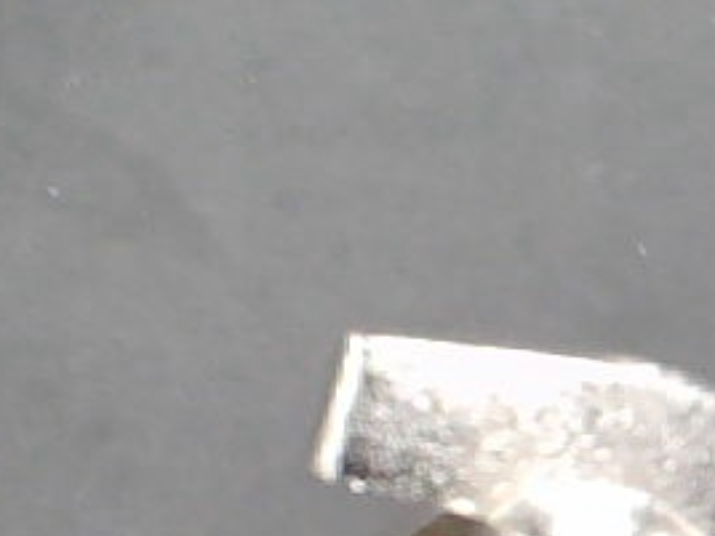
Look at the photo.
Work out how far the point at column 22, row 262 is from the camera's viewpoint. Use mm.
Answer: About 607 mm.
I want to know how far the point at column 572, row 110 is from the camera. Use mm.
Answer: The point at column 572, row 110 sits about 665 mm away.
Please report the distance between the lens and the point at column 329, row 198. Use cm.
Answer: Approximately 62.9 cm.
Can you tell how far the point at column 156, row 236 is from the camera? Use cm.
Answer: About 61.5 cm.
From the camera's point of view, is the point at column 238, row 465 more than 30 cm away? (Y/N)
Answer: Y
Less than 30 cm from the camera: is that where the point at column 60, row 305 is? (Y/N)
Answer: N
